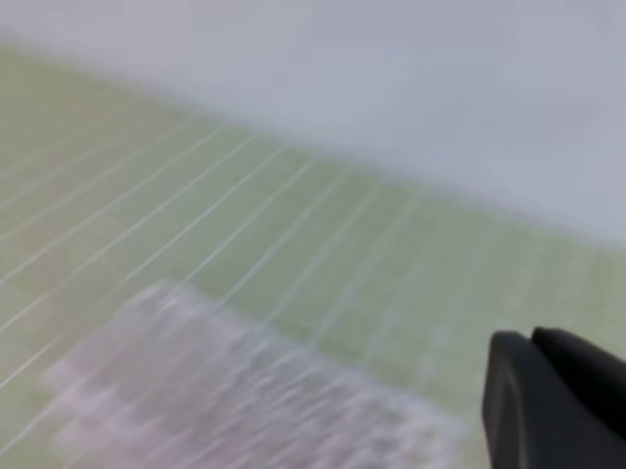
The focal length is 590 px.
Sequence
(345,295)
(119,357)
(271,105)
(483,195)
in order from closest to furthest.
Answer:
1. (119,357)
2. (345,295)
3. (483,195)
4. (271,105)

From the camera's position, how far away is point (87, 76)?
0.896 m

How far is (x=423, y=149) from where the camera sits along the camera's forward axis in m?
0.687

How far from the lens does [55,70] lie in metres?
0.914

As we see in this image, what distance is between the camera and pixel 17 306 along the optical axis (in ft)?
1.703

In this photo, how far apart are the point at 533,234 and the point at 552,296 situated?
0.327 ft

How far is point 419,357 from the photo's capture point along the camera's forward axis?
51.1 cm

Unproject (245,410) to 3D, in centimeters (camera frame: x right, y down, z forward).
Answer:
(-4.3, 12.0, 45.1)

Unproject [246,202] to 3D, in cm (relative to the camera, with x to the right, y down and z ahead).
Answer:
(-6.4, -5.6, 68.0)

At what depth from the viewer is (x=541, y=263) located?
0.635 m

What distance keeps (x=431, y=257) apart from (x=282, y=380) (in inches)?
9.29

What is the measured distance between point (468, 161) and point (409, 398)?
30.4 centimetres

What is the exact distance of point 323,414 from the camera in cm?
45.3

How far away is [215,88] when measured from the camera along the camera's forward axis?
798 millimetres

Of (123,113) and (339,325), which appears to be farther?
(123,113)

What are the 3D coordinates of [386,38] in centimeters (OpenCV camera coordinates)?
(9.1, -23.2, 65.1)

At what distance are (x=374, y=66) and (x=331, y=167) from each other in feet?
0.455

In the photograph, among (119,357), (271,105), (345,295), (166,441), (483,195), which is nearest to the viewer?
(166,441)

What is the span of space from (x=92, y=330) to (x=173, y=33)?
0.450 m

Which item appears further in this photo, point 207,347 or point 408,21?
point 408,21

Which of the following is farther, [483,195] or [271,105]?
[271,105]

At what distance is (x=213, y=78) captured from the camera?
2.595ft

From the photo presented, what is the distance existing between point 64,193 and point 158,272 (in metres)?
0.175
